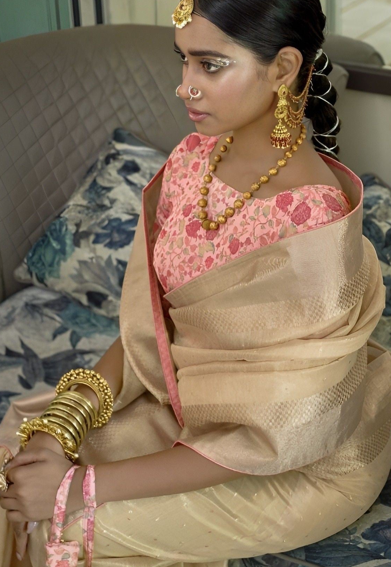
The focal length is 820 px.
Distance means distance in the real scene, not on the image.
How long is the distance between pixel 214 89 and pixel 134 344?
0.49 metres

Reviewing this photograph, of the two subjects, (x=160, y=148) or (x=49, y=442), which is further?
(x=160, y=148)

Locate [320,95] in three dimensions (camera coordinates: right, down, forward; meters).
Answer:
(0.21, -0.31, 1.35)

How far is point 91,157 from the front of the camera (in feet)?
7.33

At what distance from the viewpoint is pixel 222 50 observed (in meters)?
1.21

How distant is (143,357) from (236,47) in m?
0.58

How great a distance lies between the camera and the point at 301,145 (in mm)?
1324

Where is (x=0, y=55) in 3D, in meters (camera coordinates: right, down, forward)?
(-0.51, -0.60, 2.16)

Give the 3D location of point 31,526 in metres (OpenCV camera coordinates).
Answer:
(-0.26, 0.38, 1.33)

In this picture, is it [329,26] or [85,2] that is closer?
[329,26]

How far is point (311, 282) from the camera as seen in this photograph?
120cm

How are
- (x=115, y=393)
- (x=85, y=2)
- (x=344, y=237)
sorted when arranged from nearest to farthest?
(x=344, y=237) < (x=115, y=393) < (x=85, y=2)

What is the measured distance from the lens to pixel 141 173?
2.10 metres

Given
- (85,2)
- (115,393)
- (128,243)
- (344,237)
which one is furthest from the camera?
(85,2)

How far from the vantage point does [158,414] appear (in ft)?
4.90

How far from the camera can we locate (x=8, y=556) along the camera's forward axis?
4.54 ft

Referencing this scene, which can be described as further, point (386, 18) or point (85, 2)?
point (85, 2)

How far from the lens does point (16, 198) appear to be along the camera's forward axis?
2.12m

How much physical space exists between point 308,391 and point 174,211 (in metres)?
0.43

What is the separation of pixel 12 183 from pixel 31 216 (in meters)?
0.10

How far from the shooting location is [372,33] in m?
2.13

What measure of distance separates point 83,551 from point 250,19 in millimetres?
846

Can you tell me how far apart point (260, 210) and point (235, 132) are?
155mm
